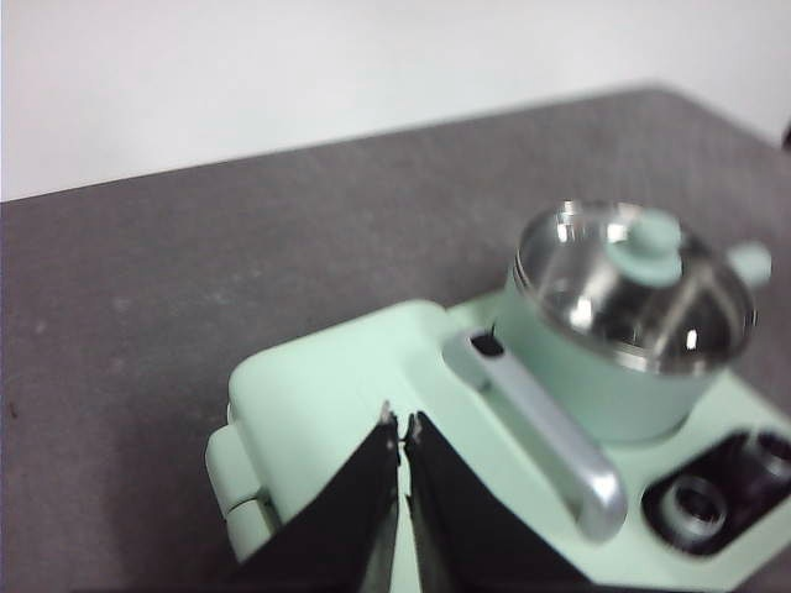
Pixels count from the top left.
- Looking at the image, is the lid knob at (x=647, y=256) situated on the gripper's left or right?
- right
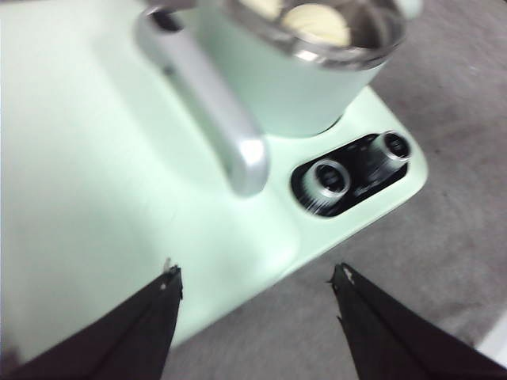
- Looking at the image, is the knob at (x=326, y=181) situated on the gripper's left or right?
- right
